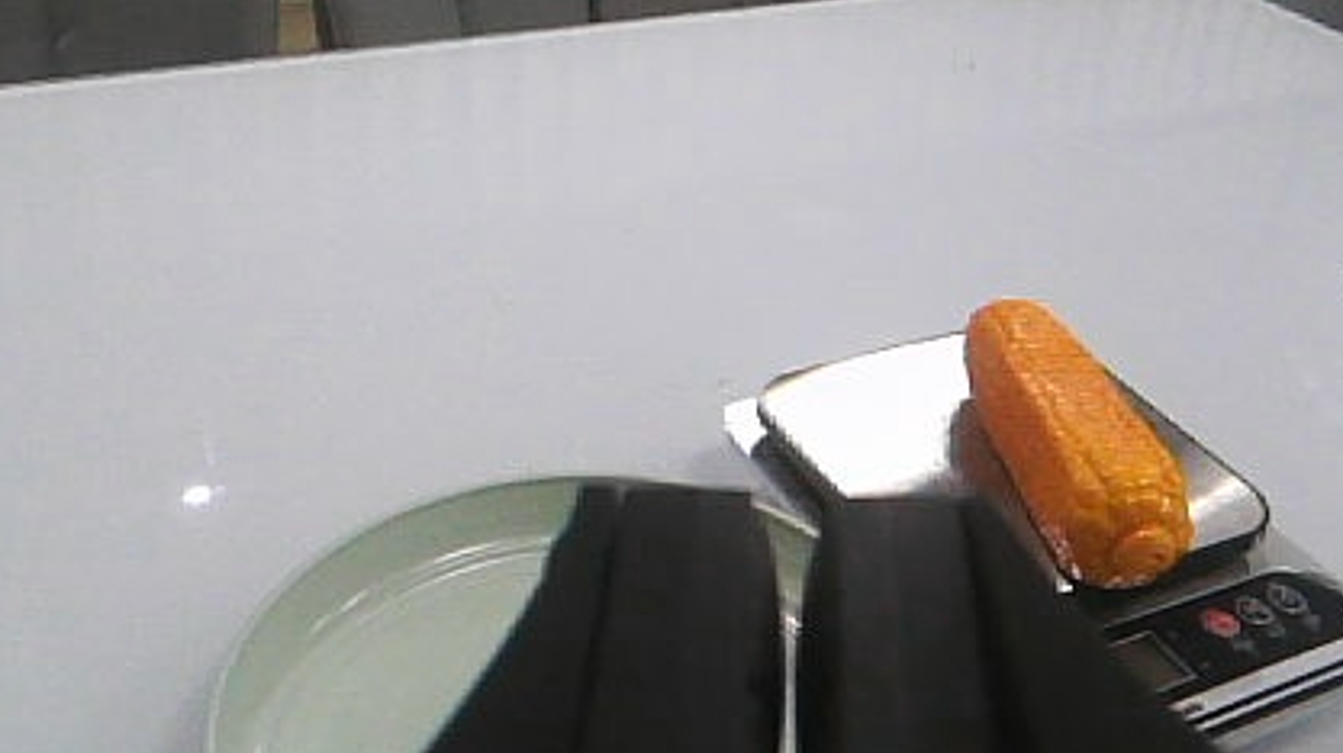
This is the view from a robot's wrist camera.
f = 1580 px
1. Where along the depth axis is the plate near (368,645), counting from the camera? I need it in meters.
~0.468 meters
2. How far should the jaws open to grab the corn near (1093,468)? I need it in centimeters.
~4.4 centimeters
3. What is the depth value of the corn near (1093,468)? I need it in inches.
~18.8 inches
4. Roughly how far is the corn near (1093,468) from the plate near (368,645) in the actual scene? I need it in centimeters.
~22.2 centimeters
